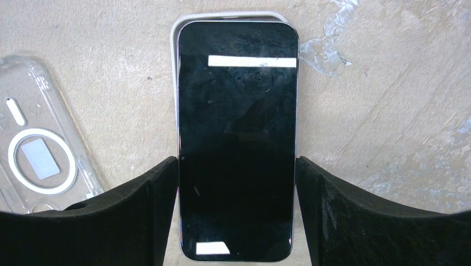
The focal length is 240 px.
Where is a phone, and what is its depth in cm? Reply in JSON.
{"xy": [236, 110], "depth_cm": 14.2}
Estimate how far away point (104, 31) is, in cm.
16.2
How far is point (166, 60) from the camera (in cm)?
16.4
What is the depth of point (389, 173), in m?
0.17
